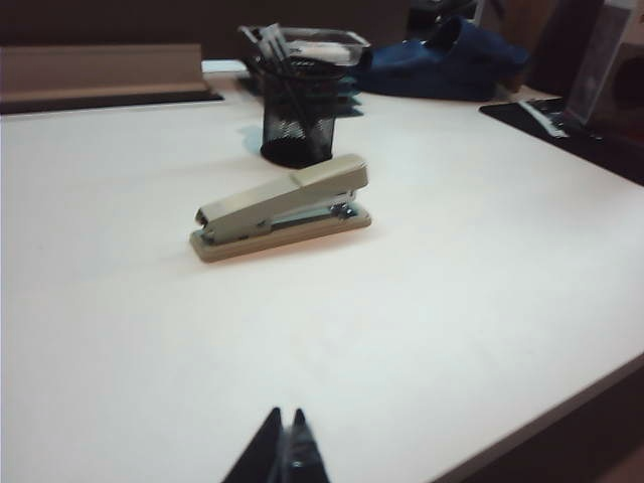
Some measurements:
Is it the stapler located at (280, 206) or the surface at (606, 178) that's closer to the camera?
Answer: the stapler located at (280, 206)
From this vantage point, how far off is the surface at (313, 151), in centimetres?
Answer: 49.7 cm
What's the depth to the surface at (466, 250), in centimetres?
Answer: 40.0 cm
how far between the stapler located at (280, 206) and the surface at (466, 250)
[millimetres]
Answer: 167 mm
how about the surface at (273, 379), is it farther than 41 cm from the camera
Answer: no
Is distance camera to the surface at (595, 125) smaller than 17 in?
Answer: no
